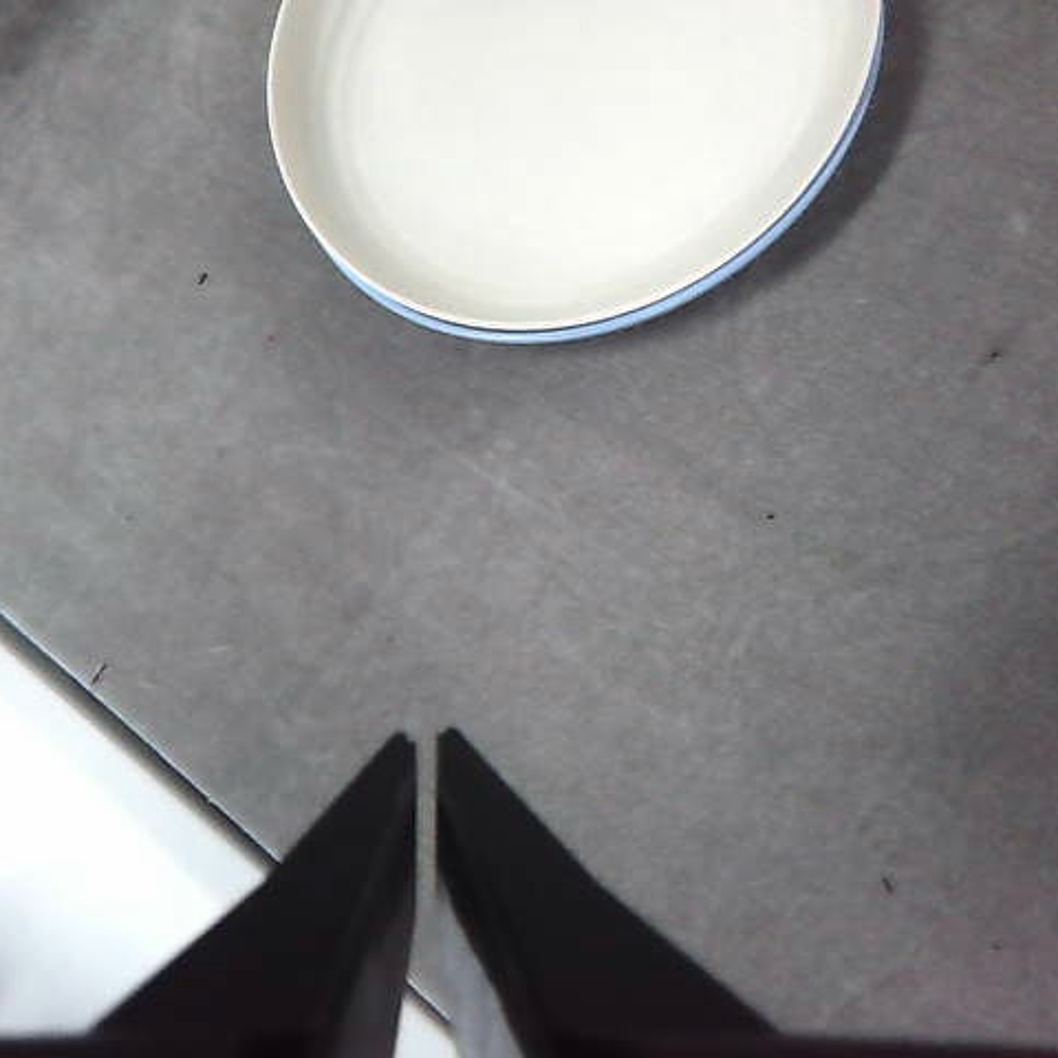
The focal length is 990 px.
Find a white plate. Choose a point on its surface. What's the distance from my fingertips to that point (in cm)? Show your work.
Where the fingertips would meet: at (429, 764), depth ≈ 12.3 cm
White plate: at (527, 170), depth ≈ 35.1 cm
Ahead = object depth - fingertip depth = 35.1 - 12.3 = 22.8 cm
Right of the fingertips ≈ 3.7 cm
Down from the fingertips ≈ -15.5 cm
Straight-line distance = √(ahead² + right² + down²) = √(22.8² + 3.7² + (-15.5)²) = 27.8 cm
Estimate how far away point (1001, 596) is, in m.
0.28
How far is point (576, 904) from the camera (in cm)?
8.1
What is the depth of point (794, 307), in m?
0.31
